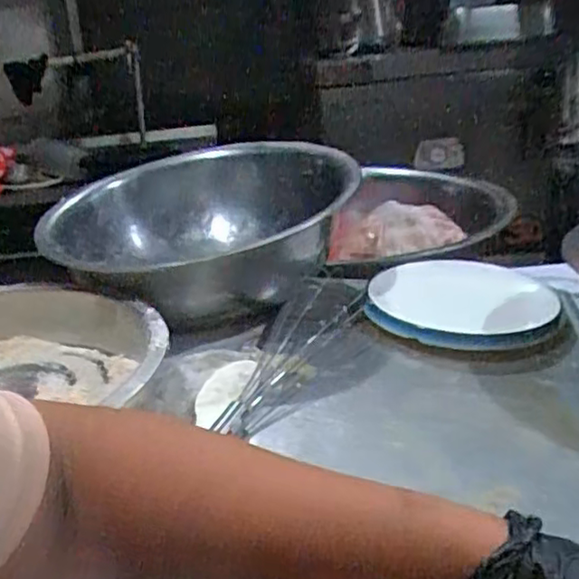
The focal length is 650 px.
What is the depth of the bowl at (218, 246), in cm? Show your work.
Opposite edges: (36, 246), (362, 176)
True size: about 43.9 cm
Size in the image = sqrt((362 - 36)^2 + (246 - 176)^2) = 333 px
Depth = focal length * true size / size in the image = 650 * 43.9 / 333 = 85.7 cm
